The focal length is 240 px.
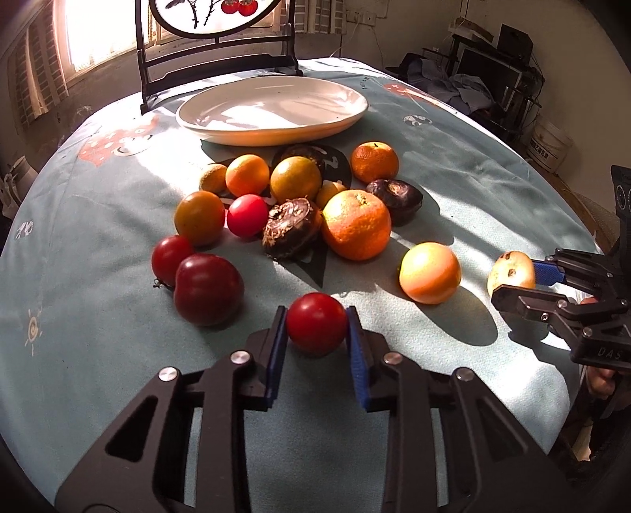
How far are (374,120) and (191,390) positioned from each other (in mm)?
360

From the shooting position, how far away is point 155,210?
6.94 inches

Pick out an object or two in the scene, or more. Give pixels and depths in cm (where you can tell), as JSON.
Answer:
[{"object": "worktop", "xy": [99, 244]}, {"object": "smaller red fruit", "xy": [170, 256], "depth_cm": 12.5}, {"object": "empty white plate", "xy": [271, 109], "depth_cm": 30.4}, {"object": "dark red plum", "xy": [208, 289], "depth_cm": 10.9}, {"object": "orange", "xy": [429, 272], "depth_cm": 12.2}]

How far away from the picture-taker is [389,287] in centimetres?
14.8

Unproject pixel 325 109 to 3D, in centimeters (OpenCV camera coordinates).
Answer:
(1.5, -20.4, 31.0)

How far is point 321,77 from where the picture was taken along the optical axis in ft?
1.487

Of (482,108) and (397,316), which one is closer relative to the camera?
(397,316)

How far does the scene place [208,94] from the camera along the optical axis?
29.8 centimetres

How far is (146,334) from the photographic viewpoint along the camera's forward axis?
116mm

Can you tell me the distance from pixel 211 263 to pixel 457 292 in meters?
0.159

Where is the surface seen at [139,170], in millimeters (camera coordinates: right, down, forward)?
(-201, -91, 211)

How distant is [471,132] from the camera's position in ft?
1.113

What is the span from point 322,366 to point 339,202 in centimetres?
9.5

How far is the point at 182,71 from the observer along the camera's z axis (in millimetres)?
362

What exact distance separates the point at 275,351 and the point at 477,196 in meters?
0.254

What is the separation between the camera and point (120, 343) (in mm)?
108

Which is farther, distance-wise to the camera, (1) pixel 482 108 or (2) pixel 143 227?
(1) pixel 482 108

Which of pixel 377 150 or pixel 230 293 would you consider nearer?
pixel 230 293
